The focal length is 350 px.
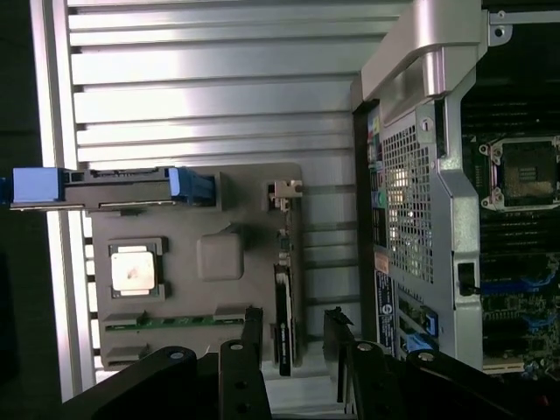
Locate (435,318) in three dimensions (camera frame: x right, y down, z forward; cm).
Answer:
(10.3, 6.8, 22.5)

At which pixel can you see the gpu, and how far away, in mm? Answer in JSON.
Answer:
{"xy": [285, 306], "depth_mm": 290}

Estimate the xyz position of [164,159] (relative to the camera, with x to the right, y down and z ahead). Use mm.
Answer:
(-121, -58, 365)

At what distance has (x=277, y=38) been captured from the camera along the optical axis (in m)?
0.361

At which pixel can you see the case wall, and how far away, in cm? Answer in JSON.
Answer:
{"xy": [411, 200], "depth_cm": 26.0}

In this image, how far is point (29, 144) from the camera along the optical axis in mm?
1162

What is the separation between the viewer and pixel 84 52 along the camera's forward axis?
0.357m

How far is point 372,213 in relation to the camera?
0.353 m

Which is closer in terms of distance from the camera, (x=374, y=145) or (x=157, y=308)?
(x=374, y=145)

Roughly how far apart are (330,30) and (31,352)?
1.420m

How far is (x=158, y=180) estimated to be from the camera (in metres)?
0.210

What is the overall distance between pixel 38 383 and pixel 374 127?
4.786 ft

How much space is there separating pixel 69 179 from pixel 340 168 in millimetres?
253

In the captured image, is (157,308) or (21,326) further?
(21,326)

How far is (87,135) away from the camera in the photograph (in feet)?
1.180

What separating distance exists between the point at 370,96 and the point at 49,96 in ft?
1.067

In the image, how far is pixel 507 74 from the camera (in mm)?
327

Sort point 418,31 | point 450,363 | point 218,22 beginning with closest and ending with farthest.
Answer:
point 450,363 → point 418,31 → point 218,22

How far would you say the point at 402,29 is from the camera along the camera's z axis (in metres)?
0.219
